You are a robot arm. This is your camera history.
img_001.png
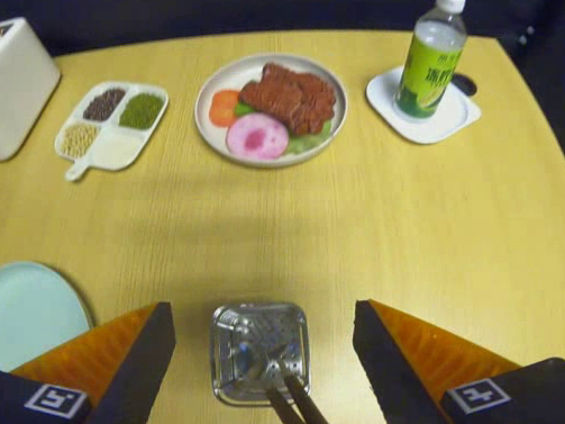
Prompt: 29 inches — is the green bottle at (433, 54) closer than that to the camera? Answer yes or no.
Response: Yes

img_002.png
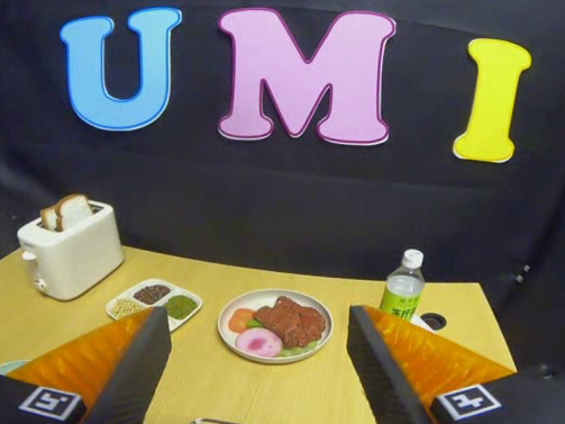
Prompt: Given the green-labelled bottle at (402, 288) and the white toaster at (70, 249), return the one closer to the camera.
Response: The green-labelled bottle

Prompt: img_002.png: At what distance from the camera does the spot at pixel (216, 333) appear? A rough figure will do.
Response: Approx. 25 inches

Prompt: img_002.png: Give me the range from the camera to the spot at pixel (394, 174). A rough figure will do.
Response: Approx. 29 inches

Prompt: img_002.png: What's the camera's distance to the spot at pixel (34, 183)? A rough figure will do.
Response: Approx. 35 inches

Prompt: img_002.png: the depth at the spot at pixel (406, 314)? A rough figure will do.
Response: Approx. 21 inches

